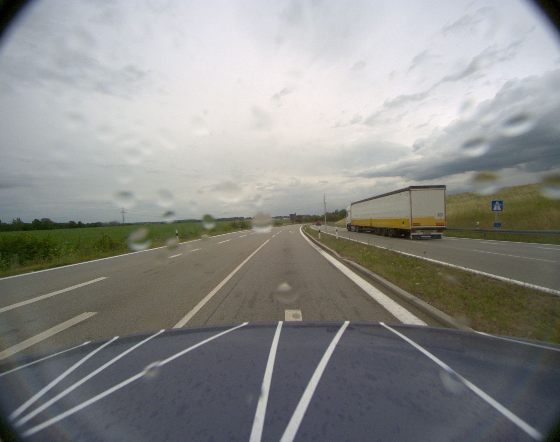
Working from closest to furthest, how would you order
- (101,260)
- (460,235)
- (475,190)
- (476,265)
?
(476,265), (101,260), (460,235), (475,190)

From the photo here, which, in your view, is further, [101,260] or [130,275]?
[101,260]

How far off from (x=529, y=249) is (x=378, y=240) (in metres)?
7.37

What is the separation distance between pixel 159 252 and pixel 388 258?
477 inches

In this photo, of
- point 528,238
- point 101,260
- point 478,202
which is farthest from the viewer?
point 478,202

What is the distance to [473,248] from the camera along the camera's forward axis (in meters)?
10.7

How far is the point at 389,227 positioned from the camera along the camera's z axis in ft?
57.6

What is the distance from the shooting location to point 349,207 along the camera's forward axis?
29098 mm

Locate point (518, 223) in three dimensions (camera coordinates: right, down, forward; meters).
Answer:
(21.42, 0.01, 17.74)

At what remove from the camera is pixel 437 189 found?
13.4 m

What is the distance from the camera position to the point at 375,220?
20.4 m

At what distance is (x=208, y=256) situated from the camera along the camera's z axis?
980 centimetres

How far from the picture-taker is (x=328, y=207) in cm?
1707

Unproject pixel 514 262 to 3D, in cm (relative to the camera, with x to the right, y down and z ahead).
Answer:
(834, 142, 702)

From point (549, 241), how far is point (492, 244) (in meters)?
3.67

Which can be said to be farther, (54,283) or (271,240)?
(271,240)

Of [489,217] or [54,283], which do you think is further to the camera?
[489,217]

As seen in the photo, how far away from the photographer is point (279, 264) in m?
7.58

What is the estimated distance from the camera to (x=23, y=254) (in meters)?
9.48

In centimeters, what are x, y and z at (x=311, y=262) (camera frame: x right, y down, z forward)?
(121, 157, 790)

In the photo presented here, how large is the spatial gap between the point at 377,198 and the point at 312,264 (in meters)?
15.2

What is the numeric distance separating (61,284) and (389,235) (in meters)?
20.0

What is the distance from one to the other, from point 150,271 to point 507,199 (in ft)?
139
